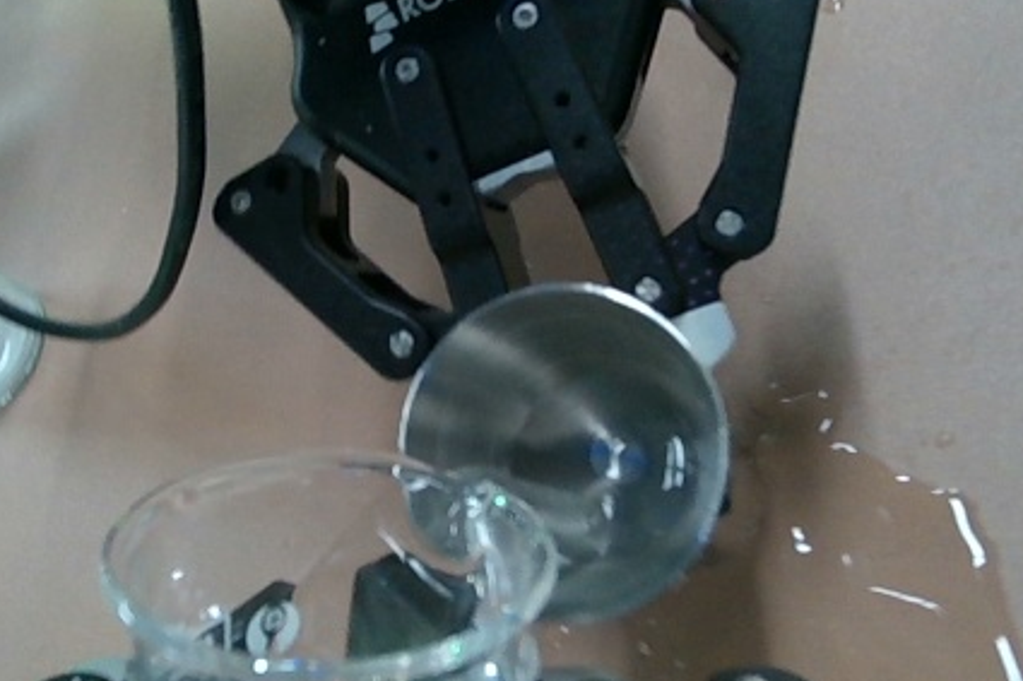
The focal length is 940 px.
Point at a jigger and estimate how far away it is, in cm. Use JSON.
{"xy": [566, 422], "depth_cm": 15.2}
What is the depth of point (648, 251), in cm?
17.4
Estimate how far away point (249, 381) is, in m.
0.375
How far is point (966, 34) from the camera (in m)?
0.268
